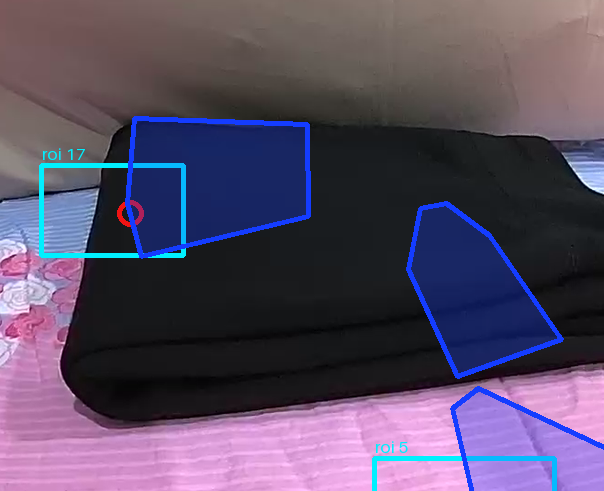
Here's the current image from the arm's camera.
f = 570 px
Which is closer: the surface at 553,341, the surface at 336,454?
the surface at 336,454
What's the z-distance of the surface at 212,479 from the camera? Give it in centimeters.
19.6 centimeters
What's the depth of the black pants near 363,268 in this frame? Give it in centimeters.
25.9 centimeters
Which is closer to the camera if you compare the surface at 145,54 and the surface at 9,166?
the surface at 145,54
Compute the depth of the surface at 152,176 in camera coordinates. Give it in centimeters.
32.7 centimeters
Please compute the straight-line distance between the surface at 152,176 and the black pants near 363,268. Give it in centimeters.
14.3 centimeters
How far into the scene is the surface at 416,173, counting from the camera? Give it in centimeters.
32.8 centimeters
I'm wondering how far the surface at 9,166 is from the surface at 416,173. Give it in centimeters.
30.4 centimeters
